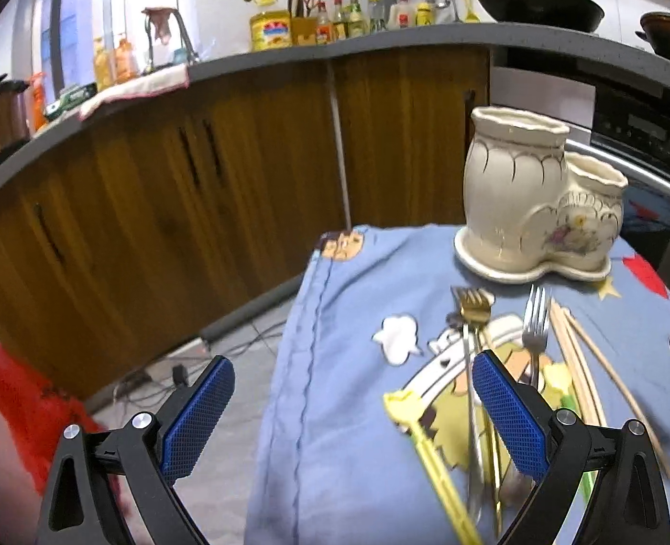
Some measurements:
> From the camera's viewpoint, is the table run wooden cabinets seen at x=162, y=207 closer in than point x=179, y=419?
No.
> Tell me the distance from the viewpoint to point x=430, y=299. Report lengths in centimeters. Leave out the unit.
24.5
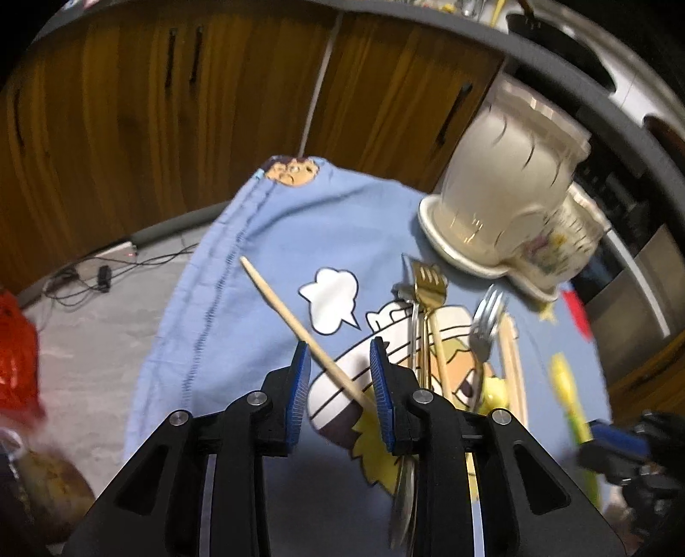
> From the camera's viewpoint, is the blue cloth seen at x=266, y=240 closer in than point x=304, y=165?
Yes.
> Tell me the distance from the viewpoint to point x=282, y=77. Report lengths in centimeters. Leave out the unit.
54.3
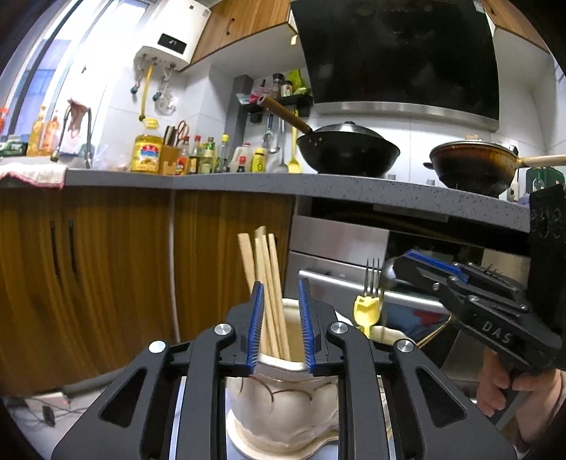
> From the camera's viewpoint, is the fork seen at x=370, y=301 closer in than the black wok seen at x=348, y=152?
Yes.
> Tell me the distance from the viewpoint to the grey counter seen at x=318, y=186. Report lengths in centimeters. Leave out the unit.
38.8
